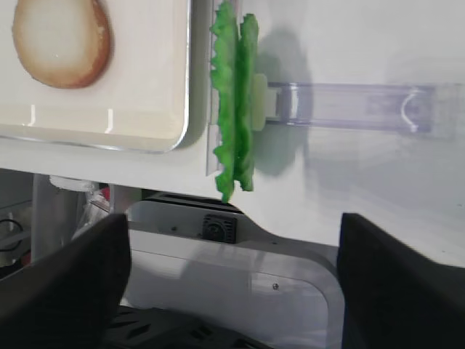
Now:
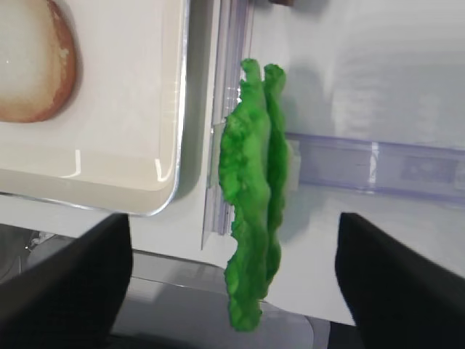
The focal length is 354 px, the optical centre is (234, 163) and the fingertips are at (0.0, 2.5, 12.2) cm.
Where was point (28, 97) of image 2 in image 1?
[74, 66]
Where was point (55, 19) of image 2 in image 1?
[94, 5]
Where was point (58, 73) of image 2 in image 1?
[96, 45]
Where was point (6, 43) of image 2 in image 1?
[58, 25]
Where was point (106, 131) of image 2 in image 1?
[132, 92]
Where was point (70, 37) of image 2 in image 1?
[105, 18]
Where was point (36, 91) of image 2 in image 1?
[80, 60]
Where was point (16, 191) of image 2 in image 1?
[65, 140]
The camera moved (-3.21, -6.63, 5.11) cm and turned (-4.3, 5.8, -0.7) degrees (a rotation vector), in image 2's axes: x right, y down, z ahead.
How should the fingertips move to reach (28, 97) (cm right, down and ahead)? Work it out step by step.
Match in image 1: (74, 66)
Lens distortion: small
Without the rotation = (74, 66) rotated by (4.3, -5.8, 0.7) degrees = (25, 28)
Shift in y = 28 - 97 = -69 px
Pixels from centre = 28 - 163 = -135 px
Depth = (focal length * move down - pixels from centre * move ahead) / shift = (354 * (-6.63) - (-135) * 5.11) / (-69) = (-2347.02 - (-689.85)) / (-69) = -1657.17 / (-69) = 24.0 cm
Right of the camera ~ -13.8 cm
Down from the camera ~ -4.4 cm
Offset = (right, down, depth) - fingertips = (-13.8, -4.4, 24.0) - (0.0, 2.5, 12.2) = (-13.8, -6.9, 11.8) cm
Between the fingers? no
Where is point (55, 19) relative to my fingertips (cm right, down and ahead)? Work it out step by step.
Match in image 1: (94, 5)
Lens distortion: small
Without the rotation = (94, 5) rotated by (4.3, -5.8, 0.7) degrees = (46, -39)
Shift in y = -39 - 19 = -58 px
Pixels from centre = -39 - 163 = -202 px
Depth = (focal length * move down - pixels from centre * move ahead) / shift = (354 * (-6.63) - (-202) * 5.11) / (-58) = (-2347.02 - (-1032.22)) / (-58) = -1314.8 / (-58) = 22.7 cm
Right of the camera ~ -11.3 cm
Down from the camera ~ -9.1 cm
Offset = (right, down, depth) - fingertips = (-11.3, -9.1, 22.7) - (0.0, 2.5, 12.2) = (-11.3, -11.6, 10.5) cm
Between the fingers? no
